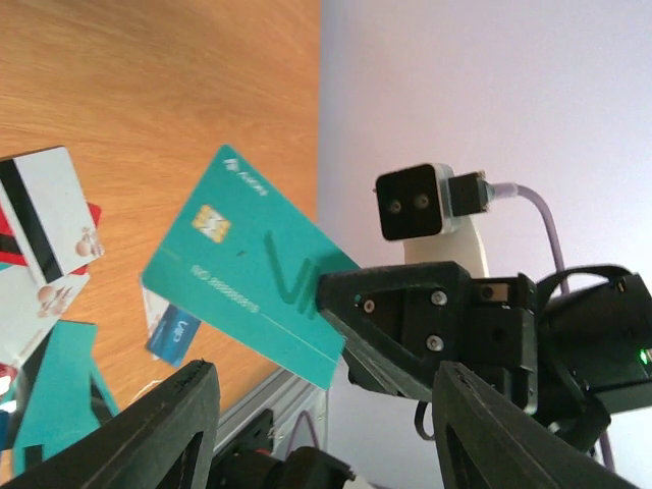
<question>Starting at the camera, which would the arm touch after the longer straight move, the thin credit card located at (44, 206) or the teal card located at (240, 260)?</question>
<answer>The thin credit card.</answer>
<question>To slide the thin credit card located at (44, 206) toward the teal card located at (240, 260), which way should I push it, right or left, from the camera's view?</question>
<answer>Right.</answer>
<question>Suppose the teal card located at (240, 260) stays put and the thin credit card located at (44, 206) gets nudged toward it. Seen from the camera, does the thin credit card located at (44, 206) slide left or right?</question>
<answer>Right.</answer>
